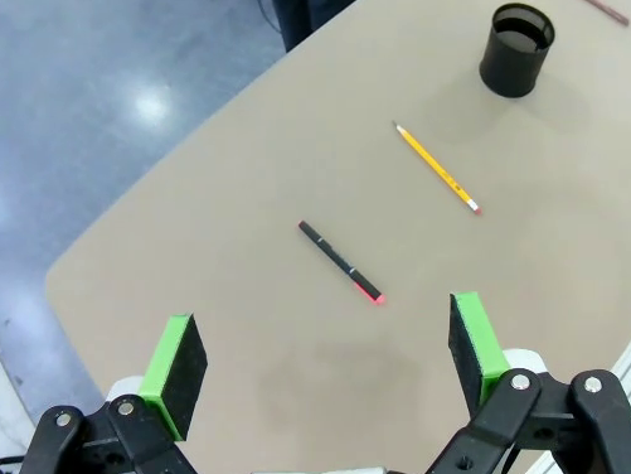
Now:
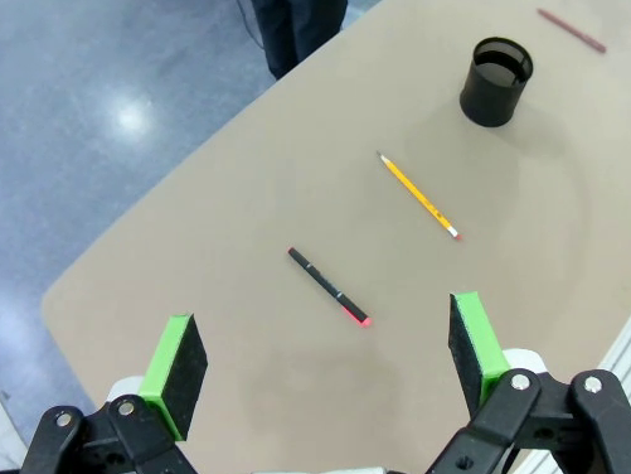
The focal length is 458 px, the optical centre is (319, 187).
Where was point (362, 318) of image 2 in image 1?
[375, 295]
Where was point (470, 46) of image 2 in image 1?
[489, 13]
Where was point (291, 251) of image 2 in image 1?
[302, 225]
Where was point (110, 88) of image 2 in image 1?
[127, 73]
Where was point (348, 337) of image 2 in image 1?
[361, 316]
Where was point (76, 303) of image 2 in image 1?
[80, 280]
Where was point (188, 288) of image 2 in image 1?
[194, 263]
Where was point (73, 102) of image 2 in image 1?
[90, 87]
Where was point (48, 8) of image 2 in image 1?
out of view
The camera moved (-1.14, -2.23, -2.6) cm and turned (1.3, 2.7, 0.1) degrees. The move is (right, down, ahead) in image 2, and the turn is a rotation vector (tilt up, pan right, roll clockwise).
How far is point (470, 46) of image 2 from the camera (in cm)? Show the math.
Match in image 1: (489, 13)
Lens distortion: too large to triangulate
Depth by eye ≈ 67.7 cm
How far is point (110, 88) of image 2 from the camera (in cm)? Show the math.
Match in image 1: (127, 73)
Lens distortion: too large to triangulate
Depth by eye ≈ 190.3 cm
